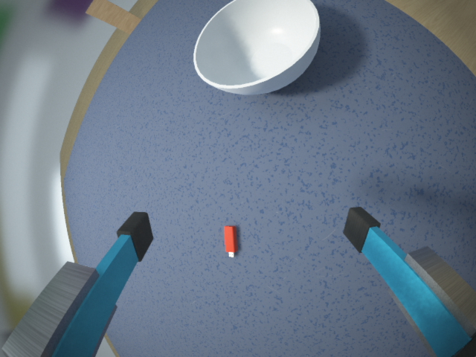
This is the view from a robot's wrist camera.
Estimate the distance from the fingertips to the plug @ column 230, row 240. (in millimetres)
140 mm

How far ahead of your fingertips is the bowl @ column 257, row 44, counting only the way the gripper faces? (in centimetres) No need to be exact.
19 cm

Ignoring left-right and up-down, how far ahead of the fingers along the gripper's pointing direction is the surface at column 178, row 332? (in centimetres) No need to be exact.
10 cm

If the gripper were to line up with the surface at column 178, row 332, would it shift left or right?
left

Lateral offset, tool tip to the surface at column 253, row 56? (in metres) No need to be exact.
right by 0.02 m

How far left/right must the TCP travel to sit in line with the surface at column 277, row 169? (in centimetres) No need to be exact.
right by 4 cm

